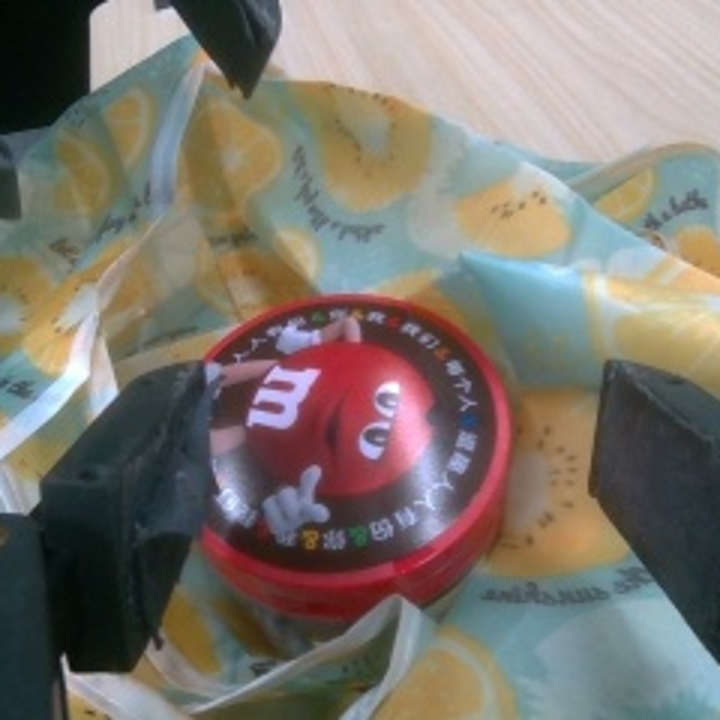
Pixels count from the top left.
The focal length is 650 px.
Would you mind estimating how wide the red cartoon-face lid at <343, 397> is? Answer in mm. 32 millimetres or so.
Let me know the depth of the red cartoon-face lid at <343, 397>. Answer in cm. The depth is 11.9 centimetres.
